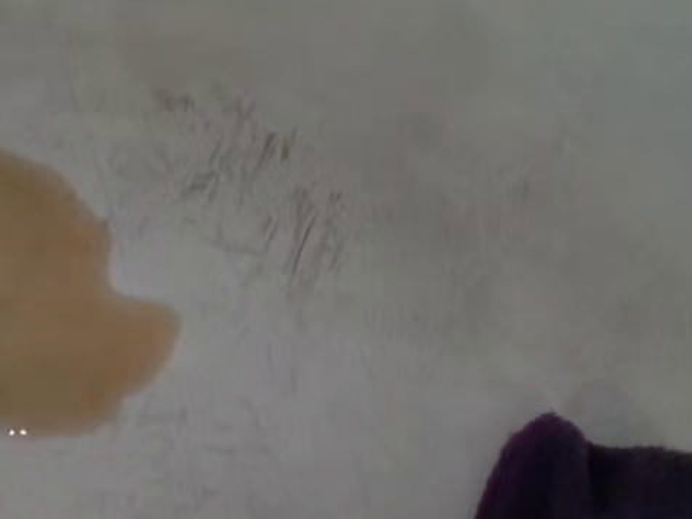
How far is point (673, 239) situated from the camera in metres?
0.261

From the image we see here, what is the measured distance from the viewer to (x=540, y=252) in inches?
10.02

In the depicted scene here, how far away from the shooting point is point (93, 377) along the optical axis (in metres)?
0.231

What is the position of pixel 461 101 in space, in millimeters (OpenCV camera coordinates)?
(35, -48, 265)

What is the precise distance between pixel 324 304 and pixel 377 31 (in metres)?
0.087

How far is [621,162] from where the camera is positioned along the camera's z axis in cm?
26.6

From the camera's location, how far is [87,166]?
0.245m

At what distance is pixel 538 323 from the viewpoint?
0.249m

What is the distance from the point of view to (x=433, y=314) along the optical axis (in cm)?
24.5

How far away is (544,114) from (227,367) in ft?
0.399

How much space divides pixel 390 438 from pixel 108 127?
0.116 metres

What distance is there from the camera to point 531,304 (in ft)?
0.819

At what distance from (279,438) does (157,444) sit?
3.1 cm

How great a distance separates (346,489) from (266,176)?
8.9 cm

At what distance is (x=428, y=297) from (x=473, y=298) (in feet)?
0.043

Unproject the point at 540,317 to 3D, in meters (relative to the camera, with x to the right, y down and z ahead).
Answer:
(0.055, 0.017, 0.249)

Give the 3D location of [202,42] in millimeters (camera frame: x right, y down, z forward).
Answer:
(-42, -63, 259)

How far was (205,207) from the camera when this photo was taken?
0.806 ft
